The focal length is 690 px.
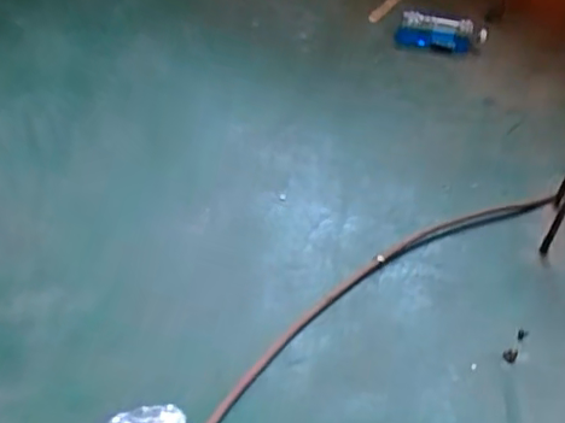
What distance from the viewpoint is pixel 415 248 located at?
69.83 inches

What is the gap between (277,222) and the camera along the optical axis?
1.878m

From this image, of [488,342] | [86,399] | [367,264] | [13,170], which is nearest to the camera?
[86,399]

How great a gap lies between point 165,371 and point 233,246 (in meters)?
0.438

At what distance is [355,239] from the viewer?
180.8 cm

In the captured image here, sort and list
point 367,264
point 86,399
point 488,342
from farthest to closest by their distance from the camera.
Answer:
point 367,264 > point 488,342 > point 86,399

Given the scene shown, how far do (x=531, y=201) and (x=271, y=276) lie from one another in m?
0.804

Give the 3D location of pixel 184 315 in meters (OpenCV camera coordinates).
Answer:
(-0.226, 0.241, 1.614)

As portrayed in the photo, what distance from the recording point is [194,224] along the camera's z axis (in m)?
1.897

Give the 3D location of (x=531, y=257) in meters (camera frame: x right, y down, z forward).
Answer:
(0.667, 0.123, 1.818)

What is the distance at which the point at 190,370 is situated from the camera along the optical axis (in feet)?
4.903

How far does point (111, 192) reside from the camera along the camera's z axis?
79.37 inches

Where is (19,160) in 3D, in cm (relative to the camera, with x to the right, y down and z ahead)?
(-71.6, -13.7, 195.0)

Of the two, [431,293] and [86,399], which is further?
[431,293]

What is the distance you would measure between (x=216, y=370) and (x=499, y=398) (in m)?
0.607

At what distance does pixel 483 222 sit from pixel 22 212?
47.96 inches

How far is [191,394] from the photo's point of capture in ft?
4.748

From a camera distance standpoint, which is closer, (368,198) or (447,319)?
(447,319)

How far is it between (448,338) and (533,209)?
0.547 m

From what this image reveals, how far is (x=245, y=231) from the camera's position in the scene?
1.868 metres

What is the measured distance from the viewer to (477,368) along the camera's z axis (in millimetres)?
1519

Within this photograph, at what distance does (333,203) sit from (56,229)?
0.734 meters
